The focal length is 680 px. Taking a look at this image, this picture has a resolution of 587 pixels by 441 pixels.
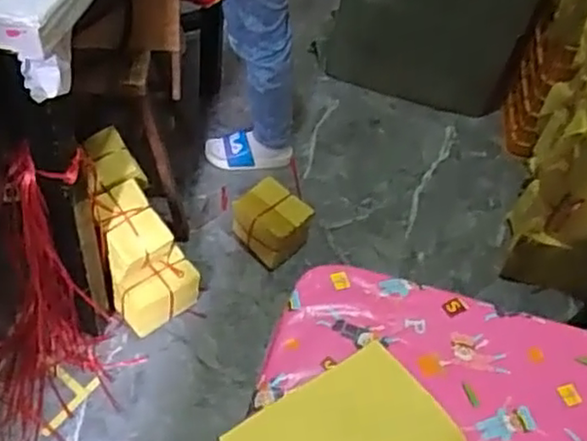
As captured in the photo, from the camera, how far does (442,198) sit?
5.868 feet

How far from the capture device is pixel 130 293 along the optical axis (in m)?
1.409

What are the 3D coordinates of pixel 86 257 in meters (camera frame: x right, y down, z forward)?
(-0.393, 0.070, 1.279)

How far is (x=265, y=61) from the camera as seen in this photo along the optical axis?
1.504 m

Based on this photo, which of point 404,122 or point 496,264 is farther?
point 404,122

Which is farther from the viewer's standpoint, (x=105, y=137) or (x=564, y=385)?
(x=105, y=137)

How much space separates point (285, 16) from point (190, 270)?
0.572 m

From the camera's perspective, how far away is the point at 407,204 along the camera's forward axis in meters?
1.763

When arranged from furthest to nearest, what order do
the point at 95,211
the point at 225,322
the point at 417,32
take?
the point at 417,32, the point at 225,322, the point at 95,211

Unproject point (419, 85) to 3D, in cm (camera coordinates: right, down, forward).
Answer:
(35.2, -37.7, 190.7)

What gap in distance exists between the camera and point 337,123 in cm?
185.5

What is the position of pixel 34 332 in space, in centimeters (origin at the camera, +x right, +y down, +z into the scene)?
(-54.1, 23.3, 140.4)

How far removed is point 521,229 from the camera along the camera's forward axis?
63.48 inches

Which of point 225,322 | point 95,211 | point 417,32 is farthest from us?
point 417,32

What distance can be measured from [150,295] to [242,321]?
25.0 centimetres

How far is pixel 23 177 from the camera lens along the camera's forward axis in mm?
1114

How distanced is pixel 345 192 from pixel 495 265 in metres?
0.433

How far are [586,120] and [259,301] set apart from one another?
2.689 feet

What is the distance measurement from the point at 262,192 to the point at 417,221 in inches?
16.28

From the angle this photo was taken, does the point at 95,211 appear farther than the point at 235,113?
No

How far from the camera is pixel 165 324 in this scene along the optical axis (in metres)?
1.449

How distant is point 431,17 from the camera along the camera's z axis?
176.8cm

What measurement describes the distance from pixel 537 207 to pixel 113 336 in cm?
99.6
